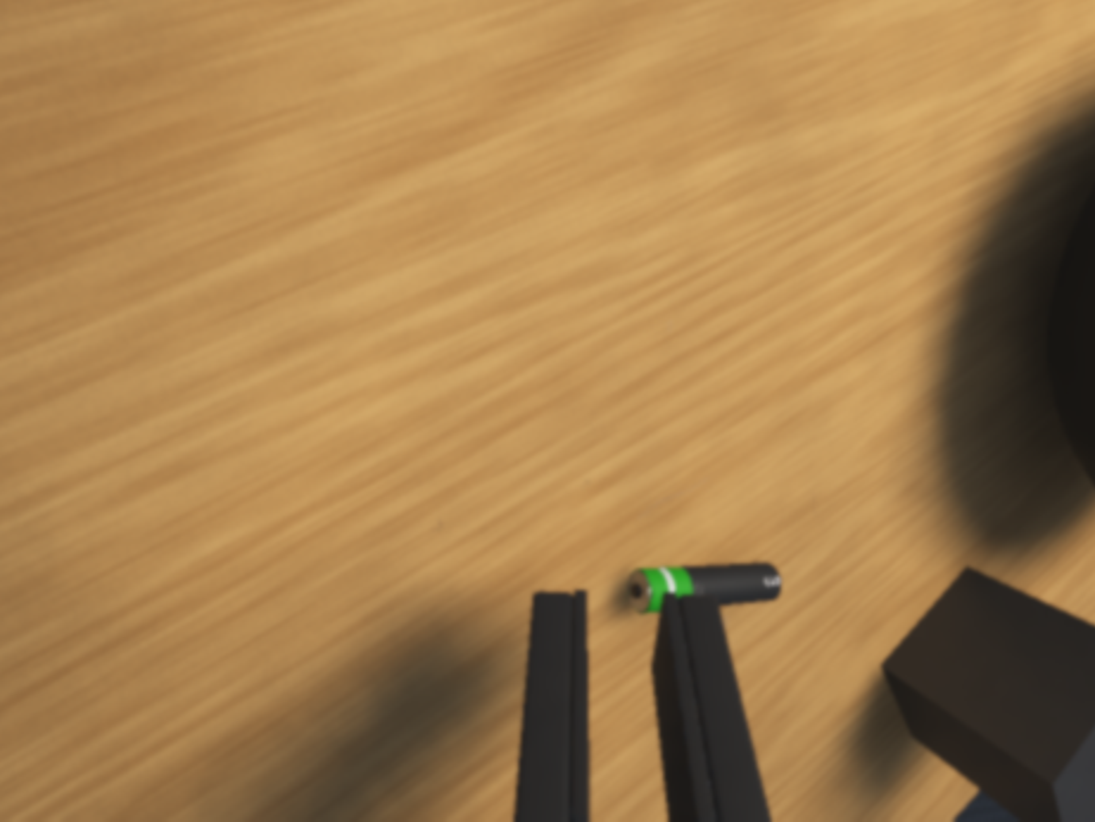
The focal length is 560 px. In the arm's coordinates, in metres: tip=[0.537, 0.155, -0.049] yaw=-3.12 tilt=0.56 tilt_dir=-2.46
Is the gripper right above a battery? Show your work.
Battery: pixel (704, 580)
Where the gripper would land: (553, 552)
Offset right in the image ≈ 0.038 m
Offset up in the image ≈ -0.011 m
Image right, in the arm's axes = (cos(yaw), sin(yaw)) = (cos(-3.12), sin(-3.12)) = (-1.000, -0.022)
Image up, in the arm's axes = (-sin(yaw), cos(yaw)) = (0.022, -1.000)
Move = offset right × image right + offset up × image up = 0.038 × (-1.000, -0.022) + (-0.011) × (0.022, -1.000) = (-0.038, 0.010) m
Goal = tip + move = (0.537, 0.155) + (-0.038, 0.010) = (0.499, 0.165) m
Distance to move = √((-0.038)² + 0.010²) = 0.039 m
Lined up (within 0.02 m)? 0.039 ≥ 0.02, so no
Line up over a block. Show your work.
Block: pixel (1024, 699)
Where the gripper would land: (553, 552)
Offset right in the image ≈ 0.145 m
Offset up in the image ≈ -0.063 m
Image right, in the arm's axes = (cos(yaw), sin(yaw)) = (cos(-3.12), sin(-3.12)) = (-1.000, -0.022)
Image up, in the arm's axes = (-sin(yaw), cos(yaw)) = (0.022, -1.000)
Move = offset right × image right + offset up × image up = 0.145 × (-1.000, -0.022) + (-0.063) × (0.022, -1.000) = (-0.146, 0.060) m
Goal = tip + move = (0.537, 0.155) + (-0.146, 0.060) = (0.391, 0.215) m
Distance to move = √((-0.146)² + 0.060²) = 0.158 m
Lined up before the move (within 0.02 m)? 0.158 ≥ 0.02, so no
